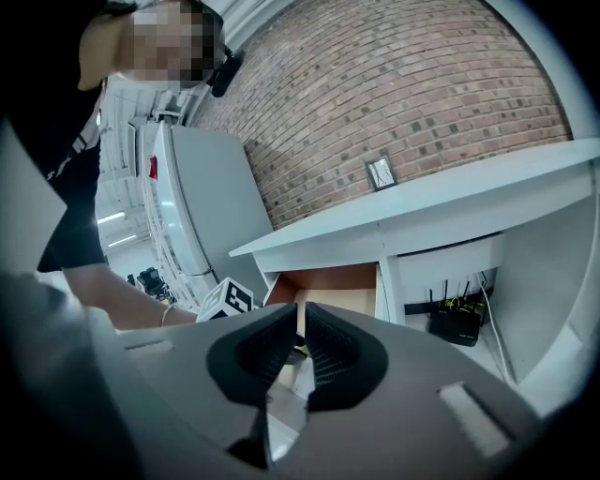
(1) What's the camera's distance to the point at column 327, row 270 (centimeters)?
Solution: Depth: 34.4 centimeters.
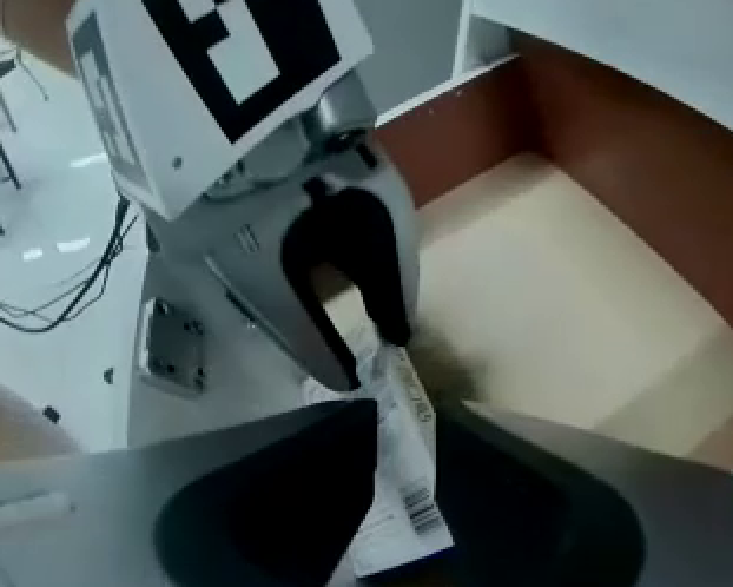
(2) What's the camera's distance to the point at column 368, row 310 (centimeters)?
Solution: Depth: 20.7 centimeters.
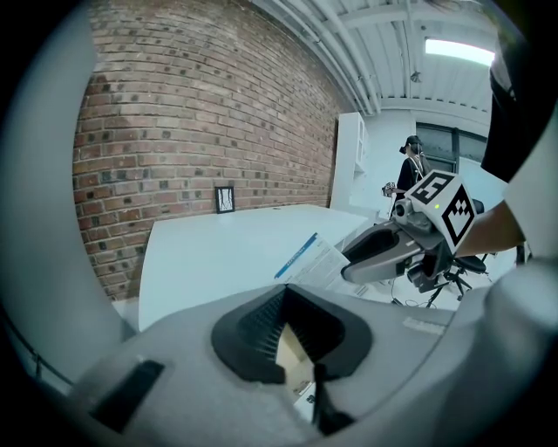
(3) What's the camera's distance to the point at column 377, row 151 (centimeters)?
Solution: Depth: 198.7 centimeters.
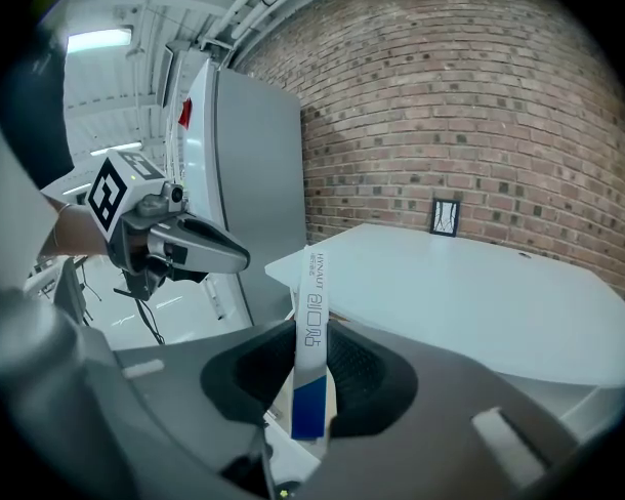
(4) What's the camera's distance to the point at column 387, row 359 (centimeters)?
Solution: Depth: 5.5 centimeters.
